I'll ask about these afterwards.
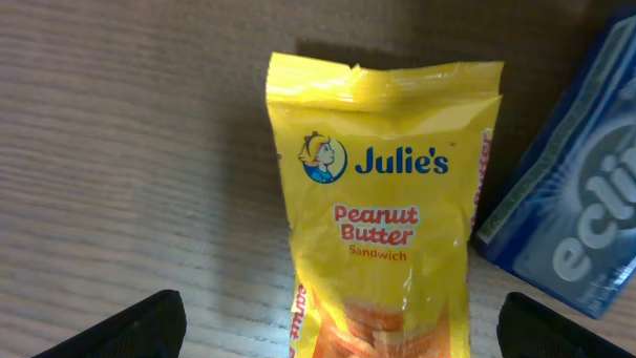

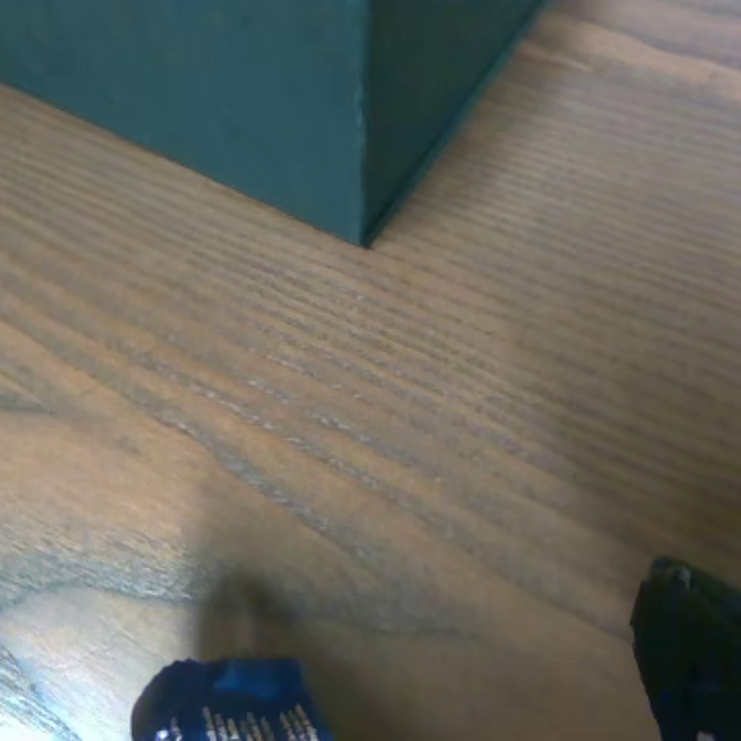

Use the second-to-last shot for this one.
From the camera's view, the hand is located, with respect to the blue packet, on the left.
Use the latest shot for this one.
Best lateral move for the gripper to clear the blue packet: right.
